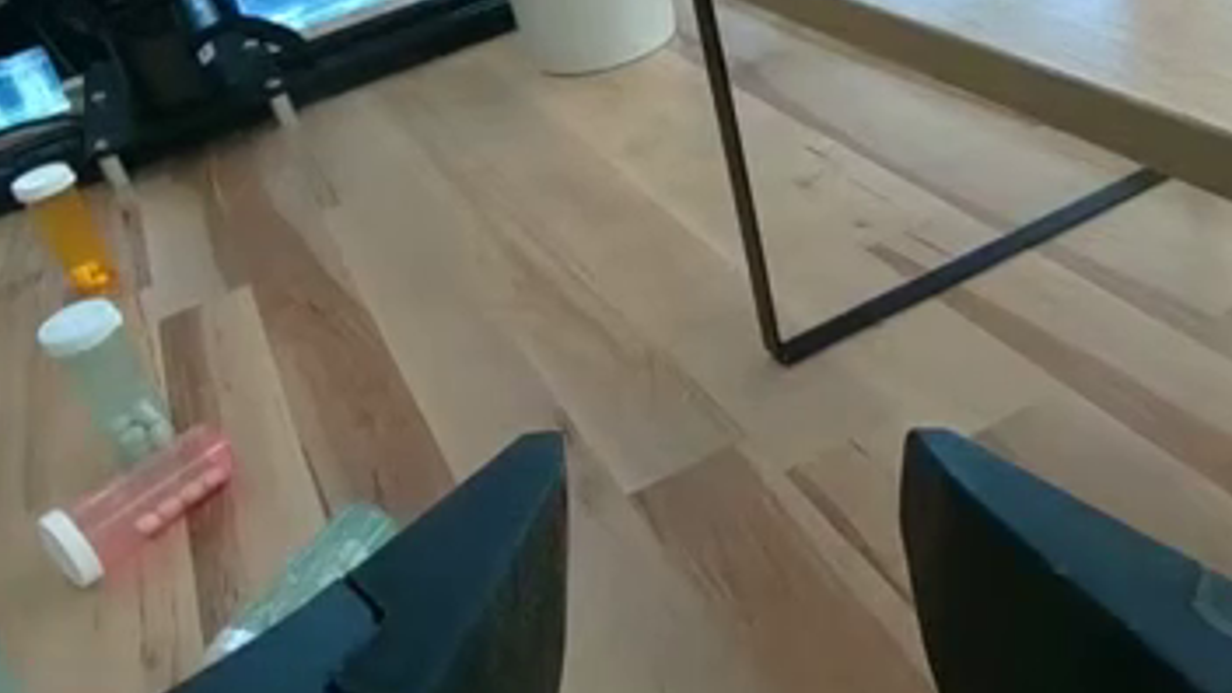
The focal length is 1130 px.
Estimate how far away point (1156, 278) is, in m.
0.386
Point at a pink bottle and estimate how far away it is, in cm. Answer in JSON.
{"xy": [106, 526], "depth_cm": 37.1}
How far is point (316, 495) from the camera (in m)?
0.384
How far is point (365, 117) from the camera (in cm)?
68.5
